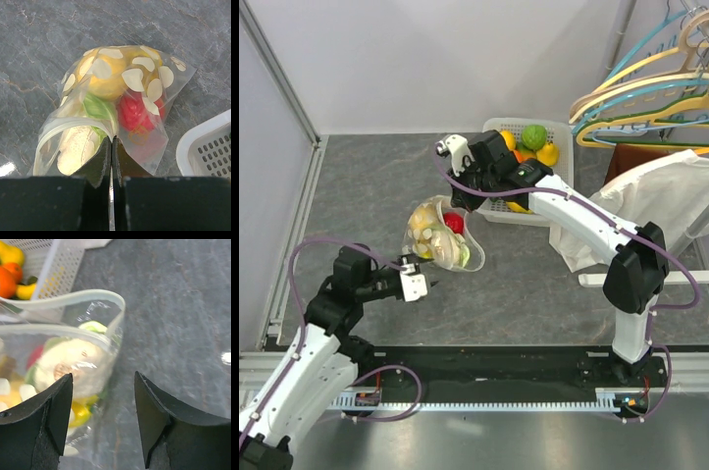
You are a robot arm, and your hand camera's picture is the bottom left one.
- Compared with the jaws, is the zipper at pixel x=67, y=297 on the left or the right?
= left
- Please estimate how far the zipper at pixel x=67, y=297 lies ahead of the gripper tips along its pointing axis. Report lengths in inches. Roughly is fine. Digits only.
= 4
